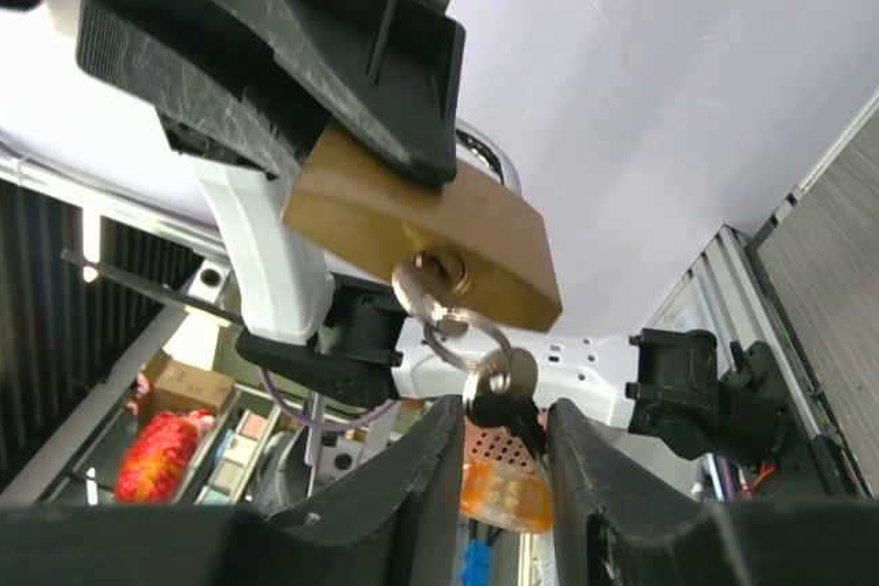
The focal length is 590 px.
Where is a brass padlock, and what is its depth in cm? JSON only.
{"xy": [382, 221], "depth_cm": 12.5}
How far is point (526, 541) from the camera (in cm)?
97.2
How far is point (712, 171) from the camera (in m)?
0.69
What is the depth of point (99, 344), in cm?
385.2
